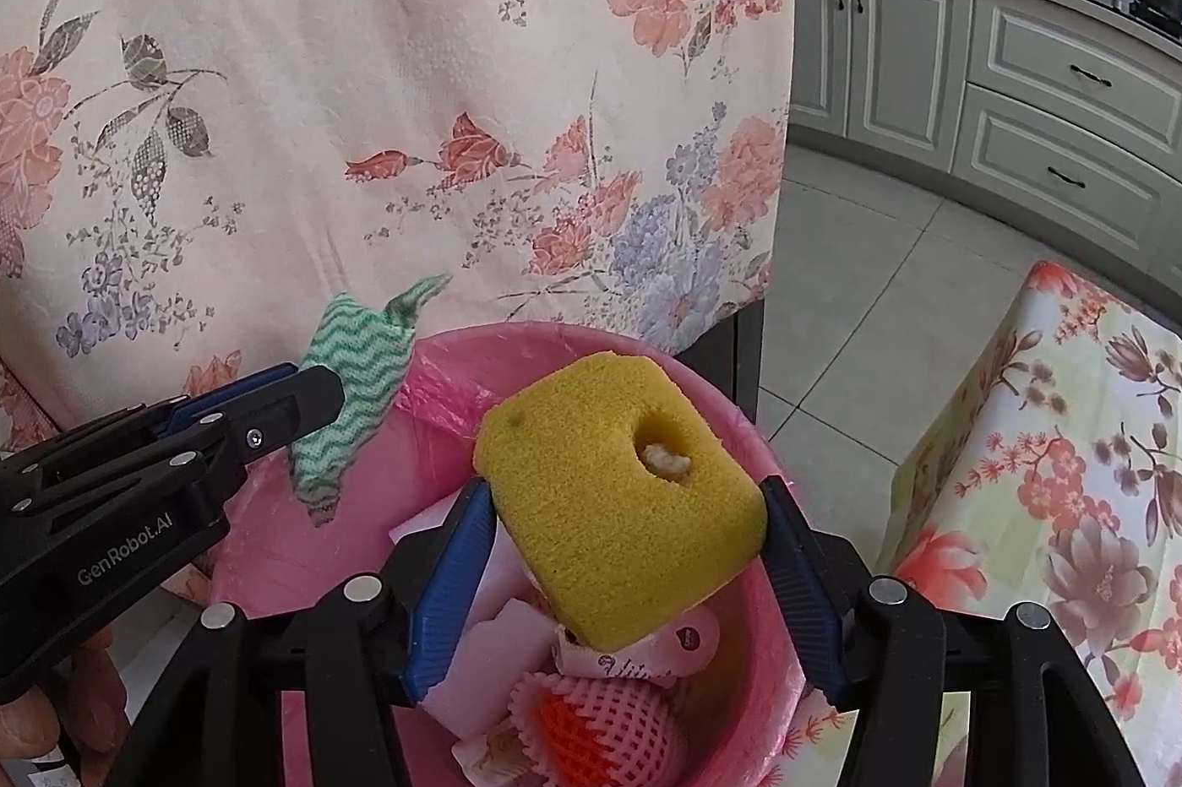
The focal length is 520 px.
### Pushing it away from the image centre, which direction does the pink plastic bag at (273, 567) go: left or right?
left

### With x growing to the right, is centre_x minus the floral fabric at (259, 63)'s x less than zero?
no

